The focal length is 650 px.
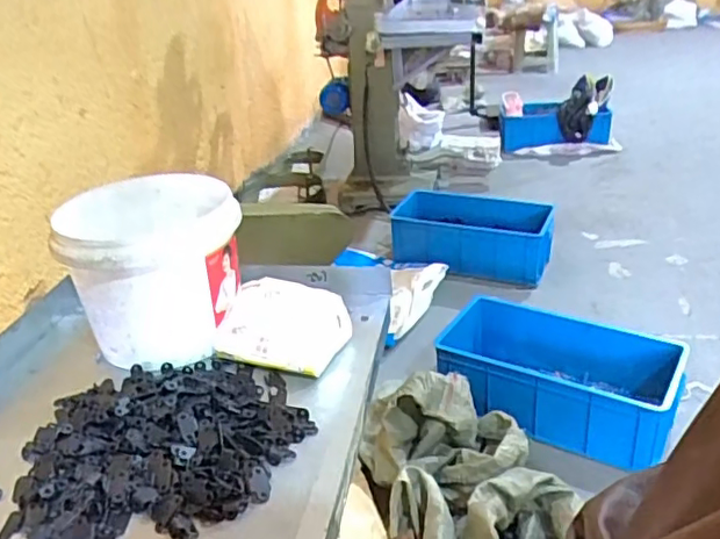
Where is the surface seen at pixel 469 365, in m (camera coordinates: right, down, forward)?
(0.296, 0.258, 1.758)

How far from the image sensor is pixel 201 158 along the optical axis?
2.820 m

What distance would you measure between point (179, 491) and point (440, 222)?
201.2cm

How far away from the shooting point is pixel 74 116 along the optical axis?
2000 mm

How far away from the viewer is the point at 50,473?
55.1cm

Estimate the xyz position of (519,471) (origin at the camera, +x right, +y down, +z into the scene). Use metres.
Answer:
(0.337, 0.426, 1.378)

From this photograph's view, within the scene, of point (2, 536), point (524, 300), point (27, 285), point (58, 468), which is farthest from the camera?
point (524, 300)

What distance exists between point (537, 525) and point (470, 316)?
2.012 feet

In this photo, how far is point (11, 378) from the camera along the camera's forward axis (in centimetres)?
68.4

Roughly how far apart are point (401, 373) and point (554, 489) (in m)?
0.792

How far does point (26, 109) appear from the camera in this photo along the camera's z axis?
5.936ft

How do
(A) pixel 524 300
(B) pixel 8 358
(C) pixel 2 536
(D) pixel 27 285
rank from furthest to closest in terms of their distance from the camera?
(A) pixel 524 300, (D) pixel 27 285, (B) pixel 8 358, (C) pixel 2 536

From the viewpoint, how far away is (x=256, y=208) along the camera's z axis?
5.868ft

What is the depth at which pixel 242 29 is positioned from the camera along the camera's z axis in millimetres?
2775

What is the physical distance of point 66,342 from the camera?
0.758m

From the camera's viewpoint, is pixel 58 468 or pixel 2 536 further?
pixel 58 468

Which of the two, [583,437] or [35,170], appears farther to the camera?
[35,170]

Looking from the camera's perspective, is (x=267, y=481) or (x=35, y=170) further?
(x=35, y=170)

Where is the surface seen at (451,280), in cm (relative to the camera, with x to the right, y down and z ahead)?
(33.5, 4.1, 239.5)

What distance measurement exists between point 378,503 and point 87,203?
3.198ft

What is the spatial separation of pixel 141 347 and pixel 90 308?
65mm

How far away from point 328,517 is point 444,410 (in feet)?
3.391

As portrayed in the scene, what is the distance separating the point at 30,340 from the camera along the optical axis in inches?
28.69
